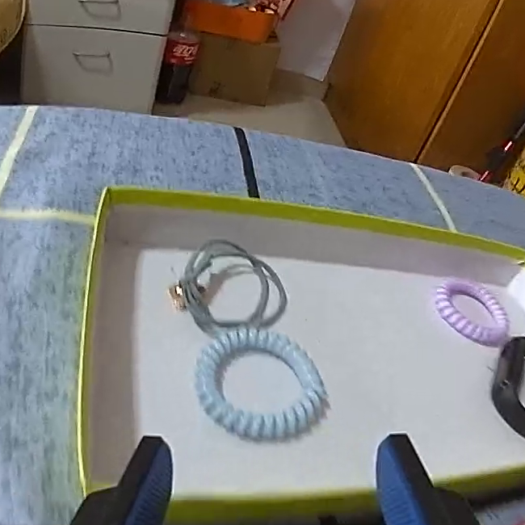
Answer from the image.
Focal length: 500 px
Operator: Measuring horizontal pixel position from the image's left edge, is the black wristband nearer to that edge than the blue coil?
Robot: no
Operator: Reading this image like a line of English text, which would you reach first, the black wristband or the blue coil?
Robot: the blue coil
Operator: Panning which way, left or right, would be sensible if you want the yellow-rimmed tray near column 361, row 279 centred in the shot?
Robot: right
